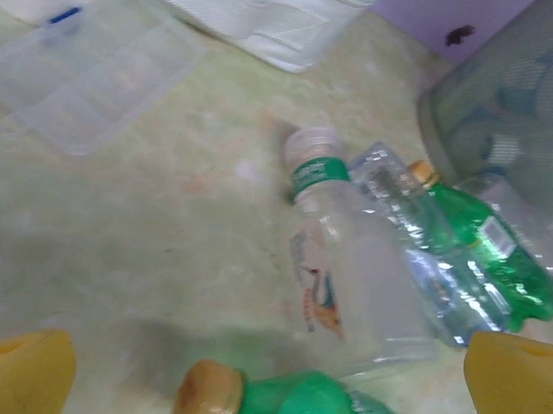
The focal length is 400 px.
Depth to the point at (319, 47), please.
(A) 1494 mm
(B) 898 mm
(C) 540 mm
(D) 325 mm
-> D
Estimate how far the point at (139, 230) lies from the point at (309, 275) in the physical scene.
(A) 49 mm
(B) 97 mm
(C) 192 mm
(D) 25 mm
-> B
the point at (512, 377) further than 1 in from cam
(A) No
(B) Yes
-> B
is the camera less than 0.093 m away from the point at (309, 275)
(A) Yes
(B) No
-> B
